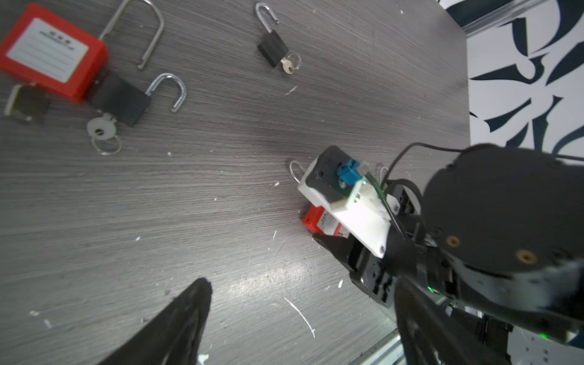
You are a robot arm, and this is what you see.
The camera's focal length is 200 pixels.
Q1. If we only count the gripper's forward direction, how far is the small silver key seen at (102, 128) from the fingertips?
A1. About 3.9 in.

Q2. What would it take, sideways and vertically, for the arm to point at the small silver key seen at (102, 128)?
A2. Approximately 6.1 in to the left and 1.8 in up.

